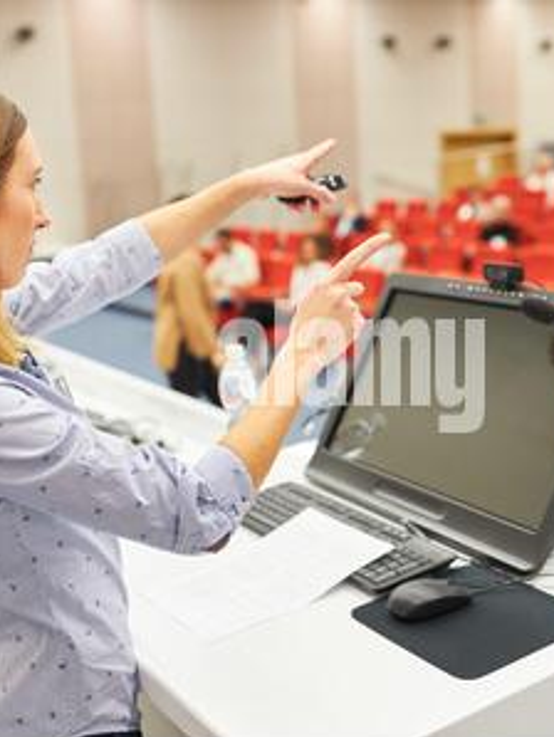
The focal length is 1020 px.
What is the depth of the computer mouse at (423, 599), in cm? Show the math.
Edge pixels: (386, 609), (470, 588)
True size ~ 12.4 cm
Size in the image = sqrt((470 - 386)**2 + (609 - 588)**2) = 87 px
Depth = focal length * true size / size in the image = 1020 * 12.4 / 87 = 145.4 cm
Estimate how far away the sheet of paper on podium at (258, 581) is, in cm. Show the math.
Edge pixels: (177, 624), (358, 529)
True size ~ 32.8 cm
Size in the image = sqrt((358 - 177)**2 + (624 - 529)**2) = 204 px
Depth = focal length * true size / size in the image = 1020 * 32.8 / 204 = 164.0 cm
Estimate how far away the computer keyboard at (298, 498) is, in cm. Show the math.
Edge pixels: (259, 494), (422, 575)
True size ~ 31.3 cm
Size in the image = sqrt((422 - 259)**2 + (575 - 494)**2) = 182 px
Depth = focal length * true size / size in the image = 1020 * 31.3 / 182 = 175.4 cm
